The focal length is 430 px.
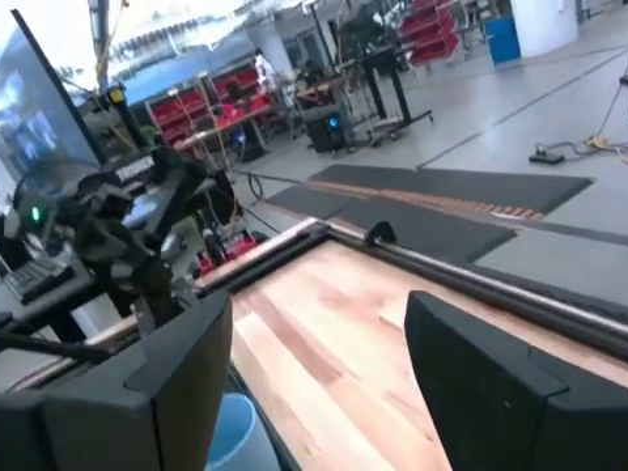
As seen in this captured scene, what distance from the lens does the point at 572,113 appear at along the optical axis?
4.12 metres

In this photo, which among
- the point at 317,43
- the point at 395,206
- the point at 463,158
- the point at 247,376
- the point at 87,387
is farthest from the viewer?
the point at 317,43

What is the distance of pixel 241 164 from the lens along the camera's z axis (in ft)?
19.61

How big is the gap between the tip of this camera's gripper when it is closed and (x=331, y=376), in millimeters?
461

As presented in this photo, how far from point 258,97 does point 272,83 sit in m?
0.27

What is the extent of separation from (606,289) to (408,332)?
2.24 m

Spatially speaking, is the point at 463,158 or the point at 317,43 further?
the point at 317,43

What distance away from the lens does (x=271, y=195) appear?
540.4cm

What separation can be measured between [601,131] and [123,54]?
495.6 centimetres

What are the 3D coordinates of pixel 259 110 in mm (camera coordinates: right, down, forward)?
(-727, -1645, 5597)

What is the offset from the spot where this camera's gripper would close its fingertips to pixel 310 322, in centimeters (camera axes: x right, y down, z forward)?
(-0.9, 11.9, 57.0)

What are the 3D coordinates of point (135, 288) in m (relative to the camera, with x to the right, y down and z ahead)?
(-0.328, 0.098, 0.756)

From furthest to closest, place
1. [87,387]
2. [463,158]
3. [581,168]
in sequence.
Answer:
[463,158]
[581,168]
[87,387]

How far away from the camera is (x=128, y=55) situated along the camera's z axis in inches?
195.94

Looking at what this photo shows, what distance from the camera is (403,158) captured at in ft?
15.76

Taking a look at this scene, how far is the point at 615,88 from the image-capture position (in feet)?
14.00

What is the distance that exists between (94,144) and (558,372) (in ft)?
3.74

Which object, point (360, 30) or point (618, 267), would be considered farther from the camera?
point (360, 30)

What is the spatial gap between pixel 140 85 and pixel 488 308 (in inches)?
216.08

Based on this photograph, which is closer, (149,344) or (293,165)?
(149,344)

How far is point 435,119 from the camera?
563.8 centimetres

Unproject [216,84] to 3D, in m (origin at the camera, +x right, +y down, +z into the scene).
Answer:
(-1.278, -1.966, 5.477)

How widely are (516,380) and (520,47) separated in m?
6.78

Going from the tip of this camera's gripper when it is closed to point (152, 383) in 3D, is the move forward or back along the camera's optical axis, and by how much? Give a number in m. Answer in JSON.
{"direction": "back", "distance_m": 0.049}

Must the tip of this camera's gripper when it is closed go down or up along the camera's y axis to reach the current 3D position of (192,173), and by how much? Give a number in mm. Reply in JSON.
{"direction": "up", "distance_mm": 152}

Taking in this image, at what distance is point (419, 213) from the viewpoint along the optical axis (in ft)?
11.14

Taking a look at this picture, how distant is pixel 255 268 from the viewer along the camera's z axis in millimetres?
924
